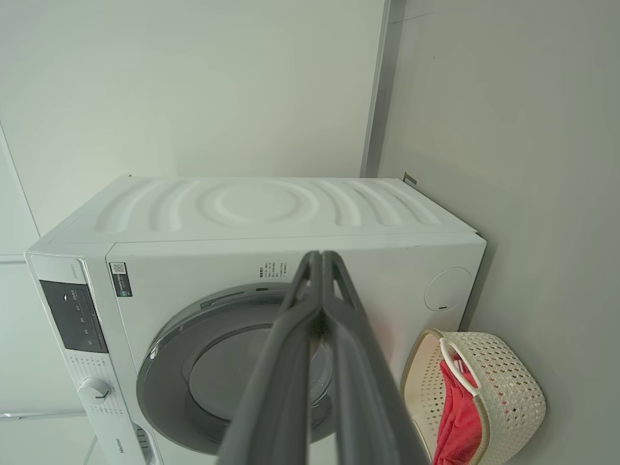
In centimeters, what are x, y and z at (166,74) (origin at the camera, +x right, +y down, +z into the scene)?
(-40.1, -43.8, 90.3)

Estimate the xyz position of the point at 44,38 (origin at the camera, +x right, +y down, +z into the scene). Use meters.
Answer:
(-0.687, -0.504, 0.819)

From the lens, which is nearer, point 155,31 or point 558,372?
point 558,372

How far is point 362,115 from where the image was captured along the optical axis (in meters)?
1.08

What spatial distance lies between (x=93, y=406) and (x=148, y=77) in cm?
82.9

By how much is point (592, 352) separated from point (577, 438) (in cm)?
13.8

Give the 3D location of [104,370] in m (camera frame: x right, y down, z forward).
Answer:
(-0.370, 0.247, 0.540)

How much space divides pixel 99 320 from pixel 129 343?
0.07m

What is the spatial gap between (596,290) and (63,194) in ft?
4.30

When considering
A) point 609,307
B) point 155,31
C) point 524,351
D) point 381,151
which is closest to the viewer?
point 609,307

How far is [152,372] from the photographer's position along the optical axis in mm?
502

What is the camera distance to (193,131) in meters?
1.00

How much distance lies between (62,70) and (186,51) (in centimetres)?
33.4

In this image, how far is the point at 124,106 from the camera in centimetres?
91.4

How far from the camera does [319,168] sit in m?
1.13

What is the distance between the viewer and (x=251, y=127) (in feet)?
3.39

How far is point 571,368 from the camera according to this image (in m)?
0.45

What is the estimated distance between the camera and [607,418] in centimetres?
39.3

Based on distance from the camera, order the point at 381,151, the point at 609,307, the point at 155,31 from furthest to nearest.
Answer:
the point at 381,151, the point at 155,31, the point at 609,307

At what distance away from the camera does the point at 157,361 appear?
1.628ft

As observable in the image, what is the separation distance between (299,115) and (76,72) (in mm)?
624

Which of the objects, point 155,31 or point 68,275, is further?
point 155,31
